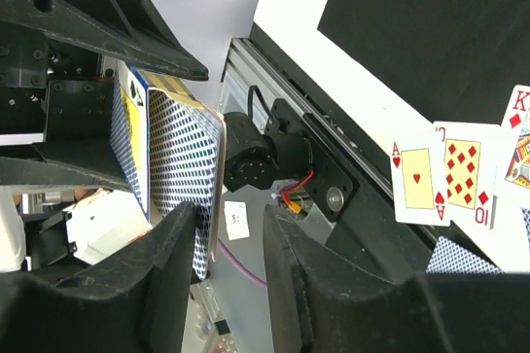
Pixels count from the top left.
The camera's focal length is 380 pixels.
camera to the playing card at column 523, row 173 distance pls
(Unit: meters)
0.288 meters
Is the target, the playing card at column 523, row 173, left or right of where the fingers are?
Right
